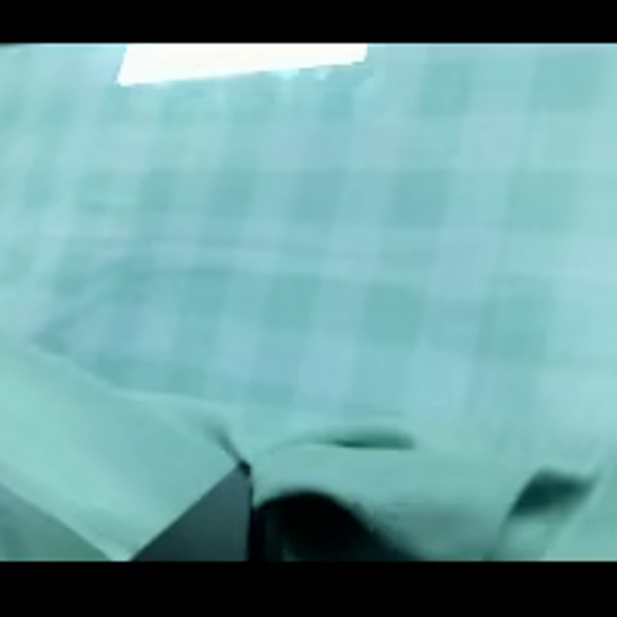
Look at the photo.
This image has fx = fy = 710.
**depth check: the point at x=226, y=72 vs the point at x=609, y=467, which is farther
[A] the point at x=609, y=467 [B] the point at x=226, y=72**
B

**Tell me how far it is between the point at x=226, y=72 and the point at x=211, y=365.
[A] 420 millimeters [B] 247 millimeters [C] 714 millimeters [D] 1213 millimeters**
B

**Identify whichever of the point at x=217, y=103 and the point at x=350, y=359 lies farther from the camera.
[A] the point at x=350, y=359 [B] the point at x=217, y=103**
B

**Say the depth of the point at x=66, y=260.
[A] 136 millimeters [B] 225 millimeters [C] 375 millimeters [D] 624 millimeters**
D

